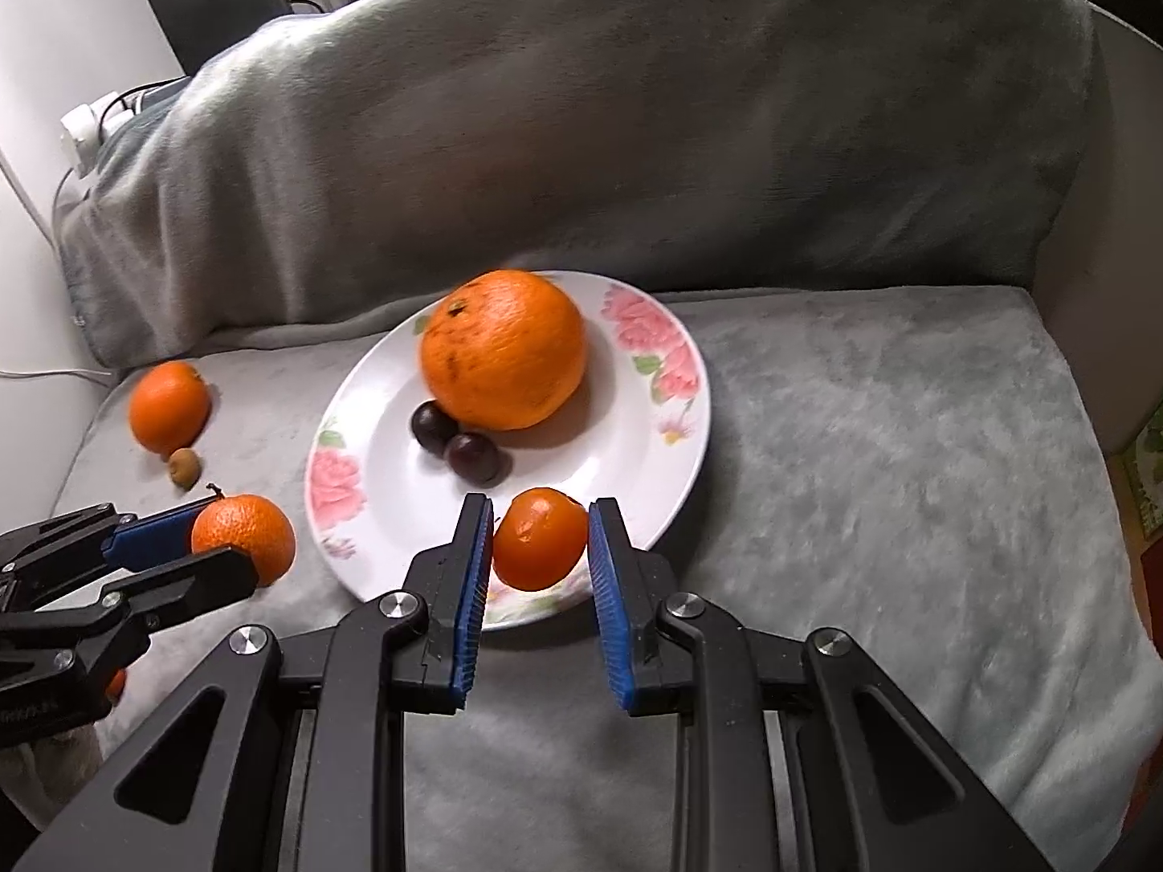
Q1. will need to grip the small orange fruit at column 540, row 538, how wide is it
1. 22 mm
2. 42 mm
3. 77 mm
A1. 1. 22 mm

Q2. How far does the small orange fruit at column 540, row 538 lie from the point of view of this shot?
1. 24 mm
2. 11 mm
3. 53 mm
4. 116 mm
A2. 4. 116 mm

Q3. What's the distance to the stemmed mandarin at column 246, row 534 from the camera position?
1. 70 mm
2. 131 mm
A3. 2. 131 mm

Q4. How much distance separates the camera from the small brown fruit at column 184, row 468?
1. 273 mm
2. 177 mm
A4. 1. 273 mm

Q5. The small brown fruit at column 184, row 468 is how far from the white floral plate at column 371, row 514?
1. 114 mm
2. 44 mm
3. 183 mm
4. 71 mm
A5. 3. 183 mm

